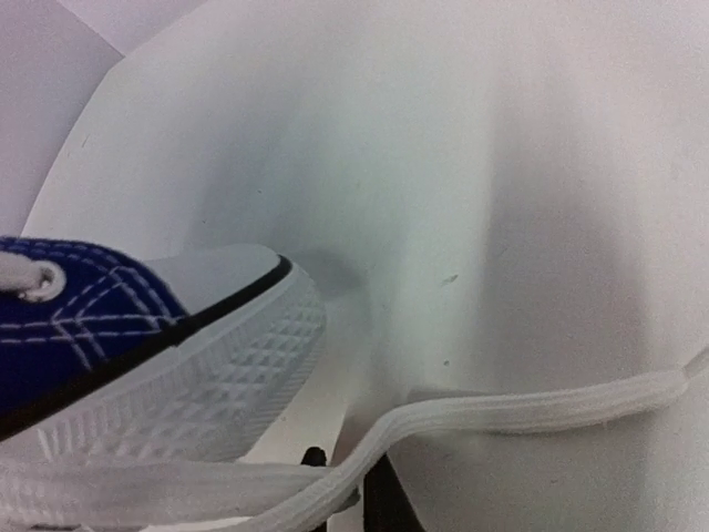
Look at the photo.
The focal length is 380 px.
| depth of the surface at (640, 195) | 9 centimeters |
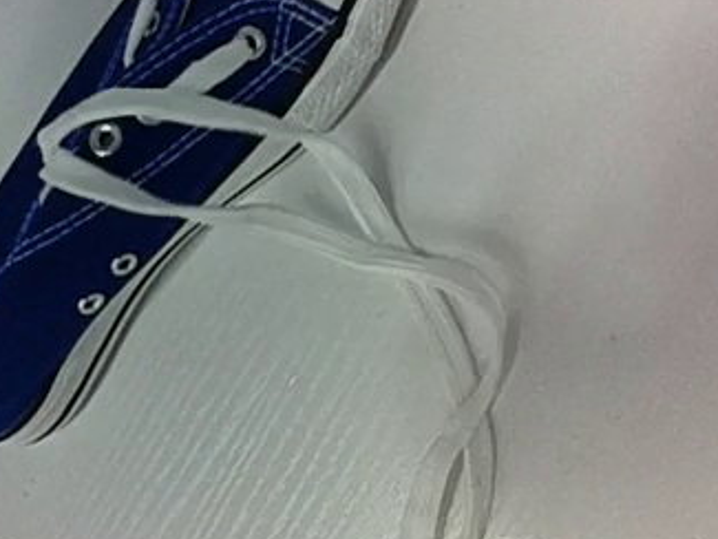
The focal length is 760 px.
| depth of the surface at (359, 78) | 24 centimeters |
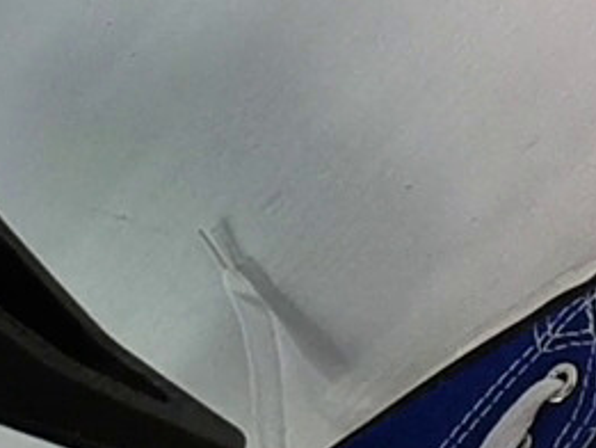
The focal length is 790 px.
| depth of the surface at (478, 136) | 24 centimeters |
